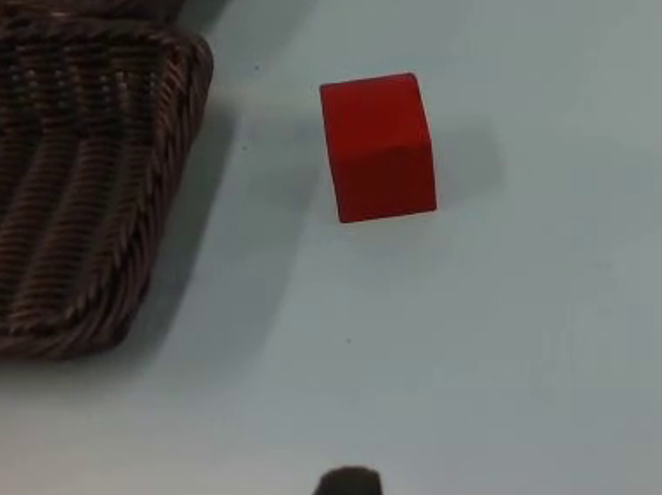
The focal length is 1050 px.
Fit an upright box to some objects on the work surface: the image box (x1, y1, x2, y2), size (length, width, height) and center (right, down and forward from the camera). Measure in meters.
red cube: [321, 74, 437, 223], [0.047, 0.046, 0.052], [0.024, -0.045, 0.509] m

